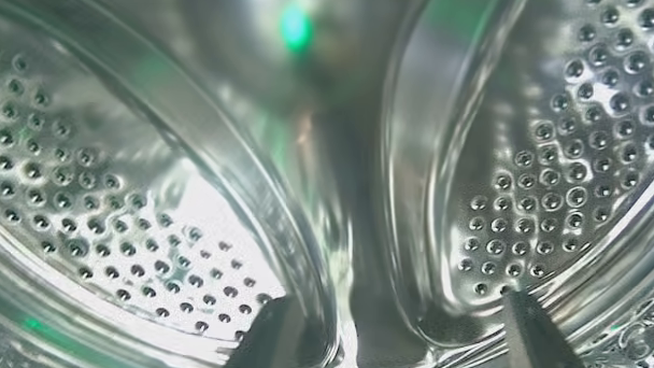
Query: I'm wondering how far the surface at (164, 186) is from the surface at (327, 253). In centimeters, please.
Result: 10.4cm
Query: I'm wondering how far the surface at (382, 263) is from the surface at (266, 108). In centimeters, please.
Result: 10.8cm
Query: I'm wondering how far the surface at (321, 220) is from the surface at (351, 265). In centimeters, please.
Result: 3.2cm
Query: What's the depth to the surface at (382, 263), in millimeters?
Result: 307mm
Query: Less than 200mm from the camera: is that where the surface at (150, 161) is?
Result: no
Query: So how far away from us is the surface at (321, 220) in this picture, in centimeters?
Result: 31.0cm
